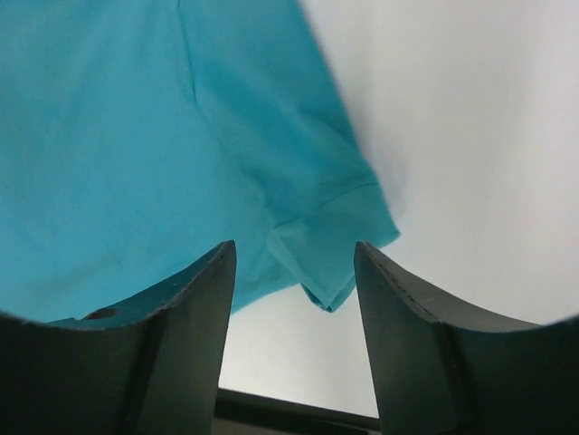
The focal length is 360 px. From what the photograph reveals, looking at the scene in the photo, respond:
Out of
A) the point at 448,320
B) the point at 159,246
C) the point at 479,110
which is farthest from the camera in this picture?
the point at 159,246

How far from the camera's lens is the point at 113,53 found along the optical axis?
26.9 cm

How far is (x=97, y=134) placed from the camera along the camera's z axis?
0.948ft

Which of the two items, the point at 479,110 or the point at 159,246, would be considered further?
the point at 159,246

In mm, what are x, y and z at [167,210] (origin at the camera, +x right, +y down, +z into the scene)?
(-102, -8, 288)

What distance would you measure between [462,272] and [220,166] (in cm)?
19.9

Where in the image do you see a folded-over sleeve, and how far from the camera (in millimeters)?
(339, 227), 247 millimeters

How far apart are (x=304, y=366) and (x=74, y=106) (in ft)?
0.967

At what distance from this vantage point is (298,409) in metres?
0.321

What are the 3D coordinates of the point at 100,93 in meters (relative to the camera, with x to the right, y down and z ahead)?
(-0.154, -0.101, 0.280)

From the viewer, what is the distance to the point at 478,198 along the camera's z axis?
0.249 metres

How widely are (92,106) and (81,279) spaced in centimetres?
15.9

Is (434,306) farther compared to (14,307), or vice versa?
(14,307)

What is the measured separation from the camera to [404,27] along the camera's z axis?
23.6 cm

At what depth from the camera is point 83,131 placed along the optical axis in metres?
0.292

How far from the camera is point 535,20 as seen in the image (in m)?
0.218

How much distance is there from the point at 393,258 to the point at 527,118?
0.428 feet

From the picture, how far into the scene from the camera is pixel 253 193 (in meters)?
0.271
